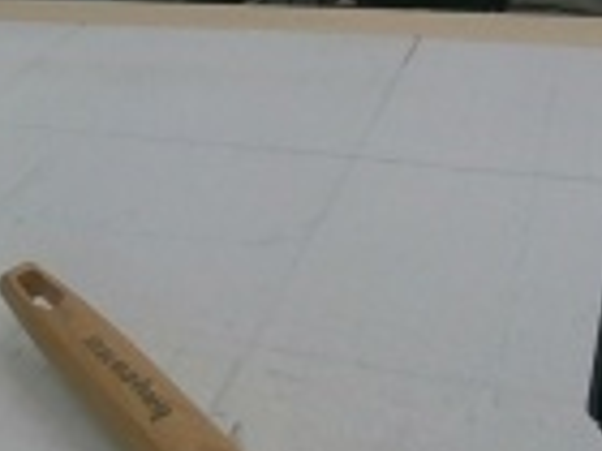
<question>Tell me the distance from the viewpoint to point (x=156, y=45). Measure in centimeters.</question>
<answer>About 51.9 centimeters.</answer>
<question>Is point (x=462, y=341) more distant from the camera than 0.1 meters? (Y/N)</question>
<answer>Y.</answer>
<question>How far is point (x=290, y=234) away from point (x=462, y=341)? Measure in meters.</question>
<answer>The distance is about 0.083 meters.</answer>
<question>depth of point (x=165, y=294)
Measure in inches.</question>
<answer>About 12.7 inches from the camera.</answer>
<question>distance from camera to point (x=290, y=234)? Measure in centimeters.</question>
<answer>Somewhere near 35.1 centimeters.</answer>
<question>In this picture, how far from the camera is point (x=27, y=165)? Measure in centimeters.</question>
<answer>About 40.8 centimeters from the camera.</answer>
